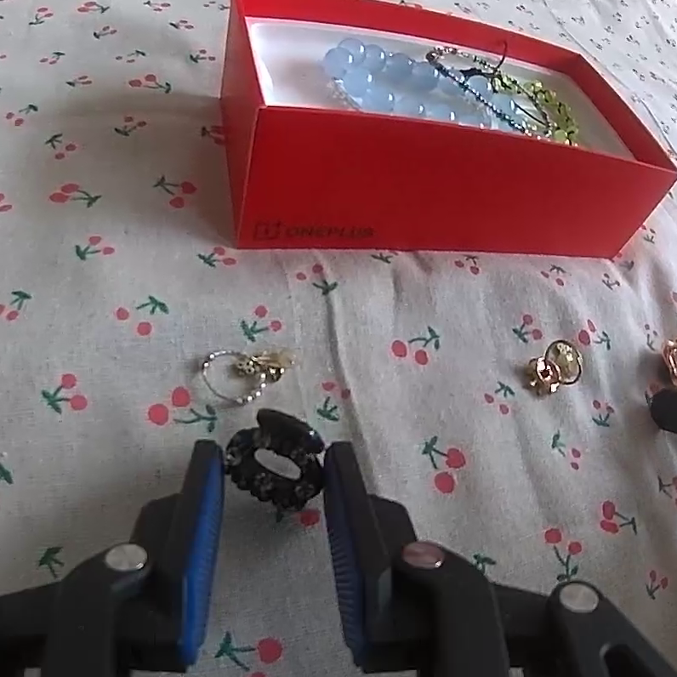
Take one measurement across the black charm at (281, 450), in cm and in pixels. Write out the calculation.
Physical size: about 2.0 cm
Opposite edges: (260, 499), (296, 418)
Size in pixels = sqrt((296 - 260)^2 + (499 - 418)^2) = 89 px
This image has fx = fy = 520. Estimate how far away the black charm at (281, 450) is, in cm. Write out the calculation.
Distance = focal length * physical size / size in pixels = 520 * 2.0 / 89 = 11.7 cm
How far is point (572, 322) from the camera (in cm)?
17.7
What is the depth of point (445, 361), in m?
0.163
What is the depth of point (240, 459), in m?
0.115
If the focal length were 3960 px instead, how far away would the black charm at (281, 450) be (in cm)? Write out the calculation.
Distance = focal length * physical size / size in pixels = 3960 * 2.0 / 89 = 89.0 cm
